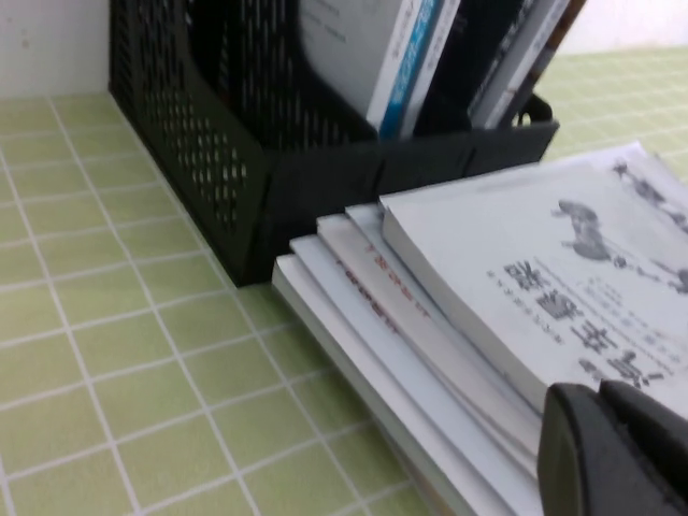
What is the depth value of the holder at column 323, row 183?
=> Roughly 38.8 cm
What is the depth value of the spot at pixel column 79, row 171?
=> Roughly 47.5 cm
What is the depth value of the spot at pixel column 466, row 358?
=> Roughly 34.7 cm
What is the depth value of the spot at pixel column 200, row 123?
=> Roughly 41.8 cm
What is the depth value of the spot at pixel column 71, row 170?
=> Roughly 47.4 cm
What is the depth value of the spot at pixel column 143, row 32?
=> Roughly 46.8 cm
